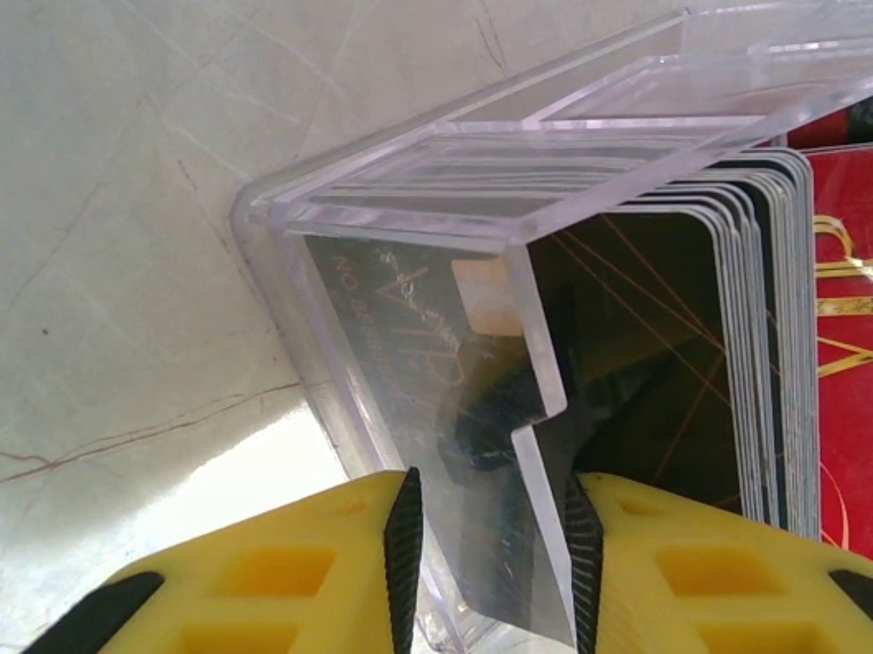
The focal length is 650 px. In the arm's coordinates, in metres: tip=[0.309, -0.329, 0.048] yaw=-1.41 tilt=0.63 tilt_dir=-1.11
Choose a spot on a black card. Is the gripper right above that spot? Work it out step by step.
Black card: at (630, 341)
Going straight down, the gripper lands at: (493, 505)
Error right in the picture ≈ 0.004 m
Error up in the picture ≈ 0.031 m
Picture right, in the arm's axes = (cos(yaw), sin(yaw)) = (cos(-1.41), sin(-1.41)) = (0.160, -0.987)
Picture up, in the arm's axes = (-sin(yaw), cos(yaw)) = (0.987, 0.160)
Move = error right · picture right + error up · picture up = 0.004 · (0.160, -0.987) + 0.031 · (0.987, 0.160) = (0.031, 0.001) m
Target = tip + move = (0.309, -0.329) + (0.031, 0.001) = (0.340, -0.328) m
Distance to move = √(0.031² + 0.001²) = 0.031 m
Lined up (within 0.02 m)? 0.031 ≥ 0.02, so no
